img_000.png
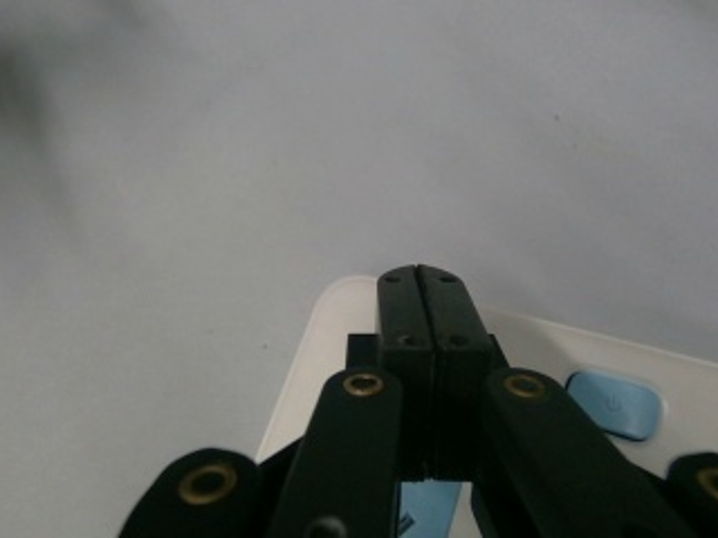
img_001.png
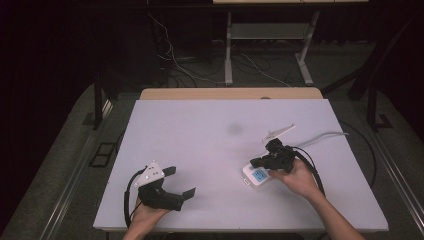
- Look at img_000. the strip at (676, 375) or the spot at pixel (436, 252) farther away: spot at pixel (436, 252)
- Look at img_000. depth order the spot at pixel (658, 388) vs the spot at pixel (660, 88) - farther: spot at pixel (660, 88)
